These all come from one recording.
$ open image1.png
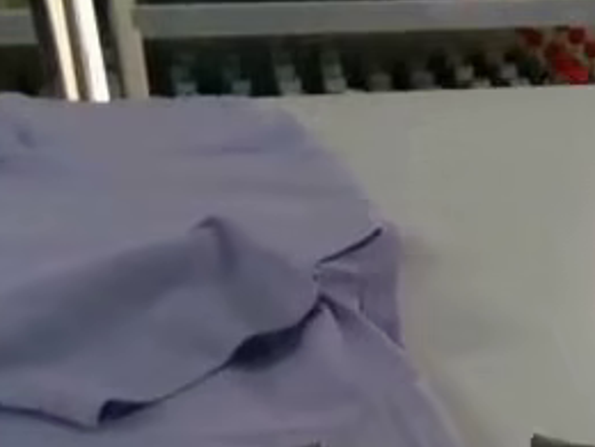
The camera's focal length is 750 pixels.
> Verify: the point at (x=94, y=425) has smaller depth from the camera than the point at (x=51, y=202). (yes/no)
Yes
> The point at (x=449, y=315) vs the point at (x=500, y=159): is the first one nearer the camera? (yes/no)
Yes
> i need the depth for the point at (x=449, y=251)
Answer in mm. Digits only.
330
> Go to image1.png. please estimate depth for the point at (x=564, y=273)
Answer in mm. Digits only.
309
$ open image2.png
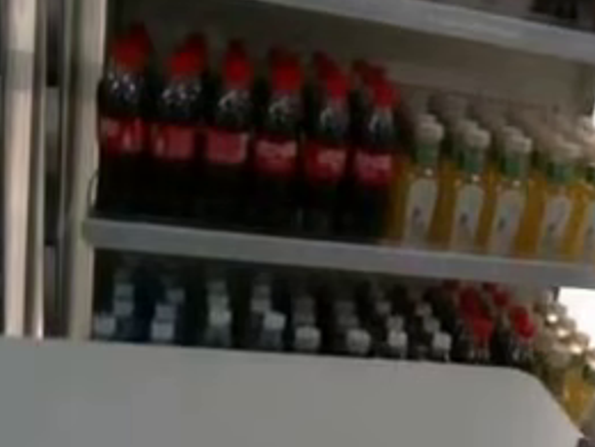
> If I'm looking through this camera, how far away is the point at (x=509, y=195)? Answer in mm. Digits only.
1135
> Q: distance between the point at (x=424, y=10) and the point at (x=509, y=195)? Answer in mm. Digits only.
301
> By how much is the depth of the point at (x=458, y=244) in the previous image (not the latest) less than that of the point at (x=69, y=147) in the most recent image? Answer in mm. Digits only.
759
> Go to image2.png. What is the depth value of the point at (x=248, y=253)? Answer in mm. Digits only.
1111
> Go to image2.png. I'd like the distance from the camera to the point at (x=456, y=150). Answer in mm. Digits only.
1127
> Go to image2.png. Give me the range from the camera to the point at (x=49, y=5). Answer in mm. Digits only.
980
